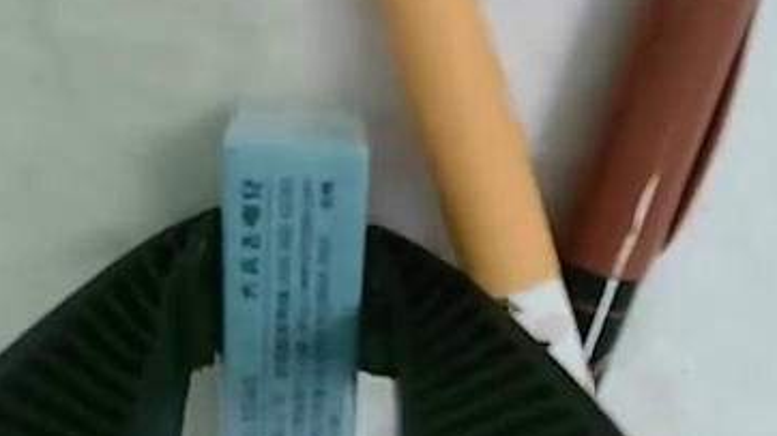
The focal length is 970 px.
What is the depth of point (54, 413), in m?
0.09
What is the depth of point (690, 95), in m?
0.13
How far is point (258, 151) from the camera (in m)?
0.11
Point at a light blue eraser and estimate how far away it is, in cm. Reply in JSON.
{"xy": [292, 349], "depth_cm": 12.0}
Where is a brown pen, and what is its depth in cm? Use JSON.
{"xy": [668, 112], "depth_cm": 12.7}
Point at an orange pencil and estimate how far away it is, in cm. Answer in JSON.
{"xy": [432, 3], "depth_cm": 12.4}
